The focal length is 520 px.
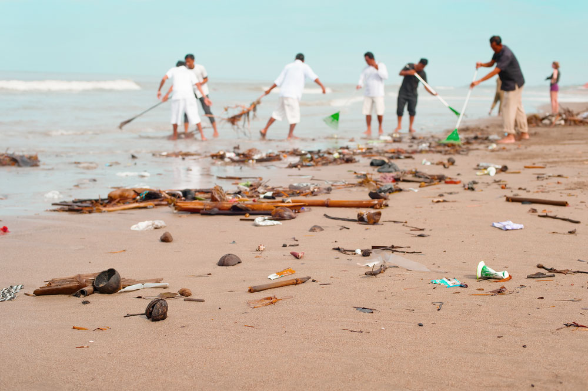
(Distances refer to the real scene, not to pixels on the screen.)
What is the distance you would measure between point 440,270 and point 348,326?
39.4 inches

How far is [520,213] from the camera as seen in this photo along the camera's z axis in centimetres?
453

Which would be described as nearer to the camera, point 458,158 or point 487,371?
point 487,371

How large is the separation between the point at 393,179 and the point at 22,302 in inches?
185

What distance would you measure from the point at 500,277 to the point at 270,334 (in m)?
1.36

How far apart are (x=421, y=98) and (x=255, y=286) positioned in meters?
37.4

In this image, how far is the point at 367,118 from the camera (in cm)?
1377

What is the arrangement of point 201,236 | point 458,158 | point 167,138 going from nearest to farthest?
point 201,236, point 458,158, point 167,138

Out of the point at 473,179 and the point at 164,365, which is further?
the point at 473,179

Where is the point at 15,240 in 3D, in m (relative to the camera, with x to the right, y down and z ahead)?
(-2.11, 0.34, 3.94)

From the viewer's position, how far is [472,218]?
4.39 metres

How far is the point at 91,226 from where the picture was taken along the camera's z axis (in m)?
4.46

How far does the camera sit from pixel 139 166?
8469 mm

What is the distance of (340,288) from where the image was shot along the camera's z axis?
2.73 metres

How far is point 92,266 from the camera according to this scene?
3305 millimetres

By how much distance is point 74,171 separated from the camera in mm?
7914

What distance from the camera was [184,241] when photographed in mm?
3961

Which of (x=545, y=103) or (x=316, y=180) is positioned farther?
(x=545, y=103)

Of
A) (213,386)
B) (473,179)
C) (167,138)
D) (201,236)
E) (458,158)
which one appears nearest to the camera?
(213,386)

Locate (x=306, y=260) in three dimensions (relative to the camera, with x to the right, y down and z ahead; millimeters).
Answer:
(81, 417, 3326)

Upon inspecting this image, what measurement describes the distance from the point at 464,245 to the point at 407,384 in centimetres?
204

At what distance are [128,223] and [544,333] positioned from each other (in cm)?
354

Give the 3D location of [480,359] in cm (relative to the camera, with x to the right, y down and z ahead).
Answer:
(67, 59, 186)
